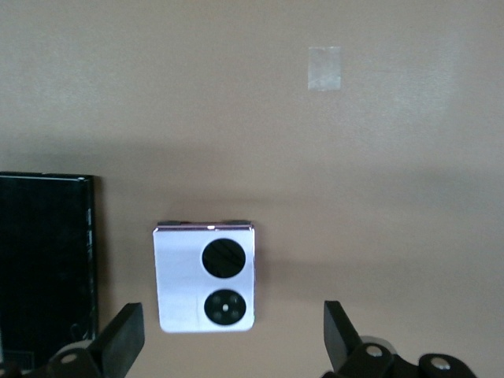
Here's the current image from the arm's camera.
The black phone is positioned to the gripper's left.
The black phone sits 8.8 inches from the camera.
